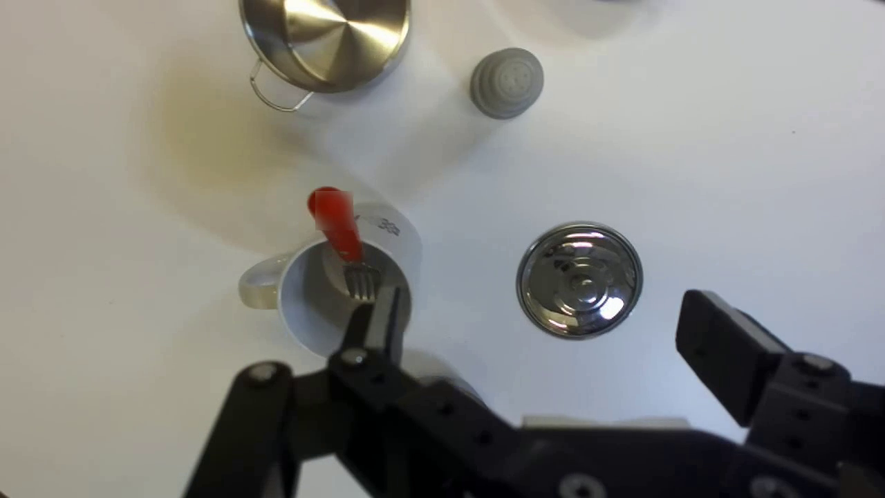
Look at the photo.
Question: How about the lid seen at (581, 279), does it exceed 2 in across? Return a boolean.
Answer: True

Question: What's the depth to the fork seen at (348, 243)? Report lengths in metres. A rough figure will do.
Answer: About 0.25 m.

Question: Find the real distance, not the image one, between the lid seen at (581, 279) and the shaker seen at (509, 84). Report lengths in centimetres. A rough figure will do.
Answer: About 17 cm.

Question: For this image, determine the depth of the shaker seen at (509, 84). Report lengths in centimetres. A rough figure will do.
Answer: About 29 cm.

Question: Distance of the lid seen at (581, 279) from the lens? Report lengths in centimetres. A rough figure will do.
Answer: About 39 cm.

